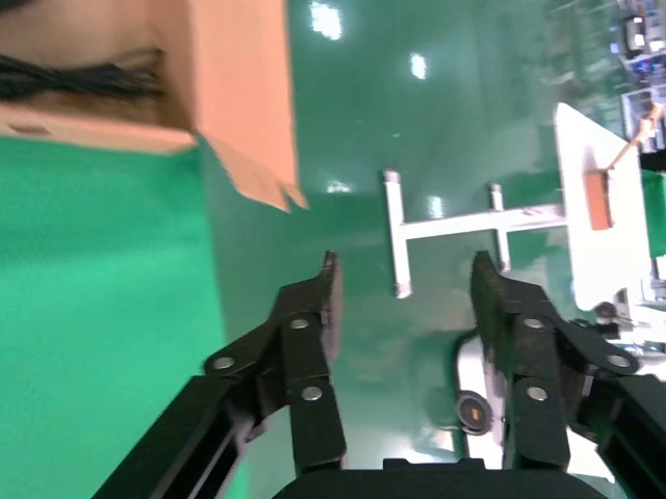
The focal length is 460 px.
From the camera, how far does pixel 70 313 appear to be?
30.9 cm

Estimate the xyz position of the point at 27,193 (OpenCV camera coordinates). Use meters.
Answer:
(-0.189, -0.035, 0.301)

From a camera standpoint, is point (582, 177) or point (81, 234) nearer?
point (81, 234)

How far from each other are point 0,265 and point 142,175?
10.8 cm

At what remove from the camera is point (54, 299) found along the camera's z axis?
0.30 meters

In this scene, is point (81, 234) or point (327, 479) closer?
point (327, 479)

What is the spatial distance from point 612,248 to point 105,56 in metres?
1.32

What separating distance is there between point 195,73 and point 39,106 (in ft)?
0.34

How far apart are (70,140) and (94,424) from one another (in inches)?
7.38

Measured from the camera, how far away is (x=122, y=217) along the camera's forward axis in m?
0.34

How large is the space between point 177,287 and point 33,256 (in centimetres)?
9.5

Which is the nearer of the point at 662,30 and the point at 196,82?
the point at 196,82

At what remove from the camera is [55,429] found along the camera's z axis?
29.6 cm

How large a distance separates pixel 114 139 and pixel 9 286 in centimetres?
11.1

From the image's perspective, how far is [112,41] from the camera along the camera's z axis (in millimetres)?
348

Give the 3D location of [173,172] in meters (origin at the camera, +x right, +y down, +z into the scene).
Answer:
(-0.125, -0.061, 0.372)

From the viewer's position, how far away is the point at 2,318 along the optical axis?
0.28m

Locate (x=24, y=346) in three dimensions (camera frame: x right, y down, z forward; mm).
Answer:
(-185, 59, 291)

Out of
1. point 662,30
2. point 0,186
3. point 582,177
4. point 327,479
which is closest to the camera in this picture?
point 327,479

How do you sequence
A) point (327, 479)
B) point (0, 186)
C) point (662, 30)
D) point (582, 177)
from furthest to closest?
point (662, 30)
point (582, 177)
point (0, 186)
point (327, 479)

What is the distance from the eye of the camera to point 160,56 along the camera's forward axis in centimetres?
36.9

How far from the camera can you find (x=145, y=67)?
36.2 centimetres

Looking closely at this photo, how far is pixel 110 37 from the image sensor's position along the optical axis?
1.140 feet
